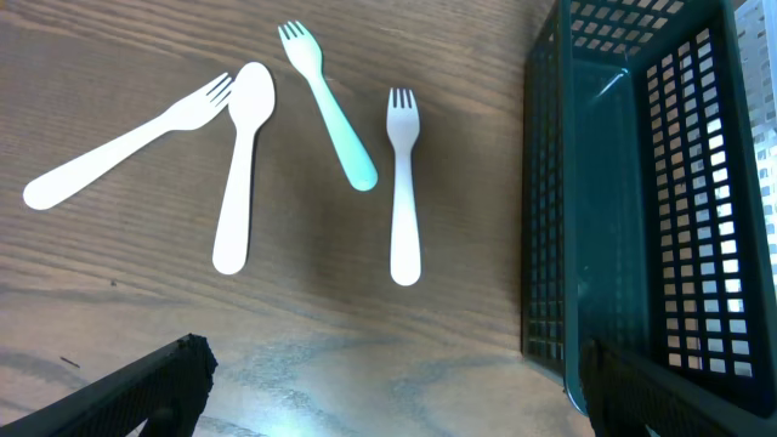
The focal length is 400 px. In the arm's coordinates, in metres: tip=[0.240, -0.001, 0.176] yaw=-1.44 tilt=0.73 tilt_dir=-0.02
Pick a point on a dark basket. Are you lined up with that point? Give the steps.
Dark basket: pixel (646, 268)
Going straight down, the gripper lands at: (353, 336)
Error right in the picture ≈ 0.230 m
Error up in the picture ≈ 0.051 m
Picture right, in the arm's axes = (cos(yaw), sin(yaw)) = (cos(-1.44), sin(-1.44)) = (0.130, -0.991)
Picture up, in the arm's axes = (-sin(yaw), cos(yaw)) = (0.991, 0.130)
Move = error right × picture right + error up × picture up = 0.230 × (0.130, -0.991) + 0.051 × (0.991, 0.130) = (0.080, -0.221) m
Goal = tip + move = (0.240, -0.001) + (0.080, -0.221) = (0.320, -0.222) m
Length of the move = √(0.080² + (-0.221)²) = 0.235 m
Lined up (within 0.02 m)? 0.235 ≥ 0.02, so no
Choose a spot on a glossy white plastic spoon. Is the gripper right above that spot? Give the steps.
Glossy white plastic spoon: pixel (251, 101)
Going straight down, the gripper lands at: (353, 336)
Error right in the picture ≈ -0.084 m
Error up in the picture ≈ 0.173 m
Picture right, in the arm's axes = (cos(yaw), sin(yaw)) = (cos(-1.44), sin(-1.44)) = (0.130, -0.991)
Picture up, in the arm's axes = (-sin(yaw), cos(yaw)) = (0.991, 0.130)
Move = error right × picture right + error up × picture up = -0.084 × (0.130, -0.991) + 0.173 × (0.991, 0.130) = (0.161, 0.106) m
Goal = tip + move = (0.240, -0.001) + (0.161, 0.106) = (0.401, 0.105) m
Length of the move = √(0.161² + 0.106²) = 0.193 m
Lined up (within 0.02 m)? 0.193 ≥ 0.02, so no
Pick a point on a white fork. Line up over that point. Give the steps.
White fork: pixel (403, 120)
Going straight down, the gripper lands at: (353, 336)
Error right in the picture ≈ 0.034 m
Error up in the picture ≈ 0.165 m
Picture right, in the arm's axes = (cos(yaw), sin(yaw)) = (cos(-1.44), sin(-1.44)) = (0.130, -0.991)
Picture up, in the arm's axes = (-sin(yaw), cos(yaw)) = (0.991, 0.130)
Move = error right × picture right + error up × picture up = 0.034 × (0.130, -0.991) + 0.165 × (0.991, 0.130) = (0.168, -0.012) m
Goal = tip + move = (0.240, -0.001) + (0.168, -0.012) = (0.408, -0.013) m
Length of the move = √(0.168² + (-0.012)²) = 0.168 m
Lined up to begin with (within 0.02 m)? 0.168 ≥ 0.02, so no
